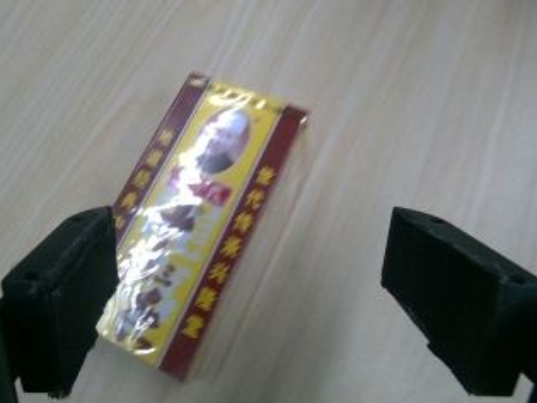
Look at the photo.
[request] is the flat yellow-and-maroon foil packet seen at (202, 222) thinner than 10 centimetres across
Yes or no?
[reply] Yes.
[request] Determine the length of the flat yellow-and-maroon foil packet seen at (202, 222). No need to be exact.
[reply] around 12 centimetres
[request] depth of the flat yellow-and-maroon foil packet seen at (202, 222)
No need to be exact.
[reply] Roughly 15 centimetres from the viewpoint.
